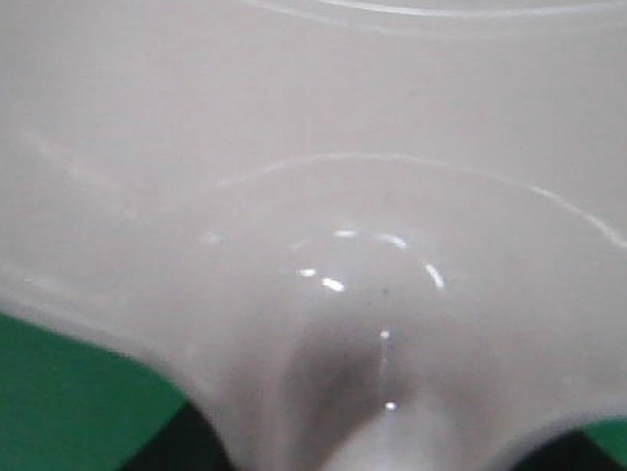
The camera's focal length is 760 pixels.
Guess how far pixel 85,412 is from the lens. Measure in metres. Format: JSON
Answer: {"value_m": 0.262}
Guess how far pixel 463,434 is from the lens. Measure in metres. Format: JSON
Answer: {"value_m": 0.094}
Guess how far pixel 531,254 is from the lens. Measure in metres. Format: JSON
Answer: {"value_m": 0.106}
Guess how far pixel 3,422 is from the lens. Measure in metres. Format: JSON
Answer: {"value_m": 0.274}
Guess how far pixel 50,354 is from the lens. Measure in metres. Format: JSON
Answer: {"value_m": 0.222}
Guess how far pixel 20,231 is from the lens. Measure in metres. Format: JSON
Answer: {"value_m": 0.120}
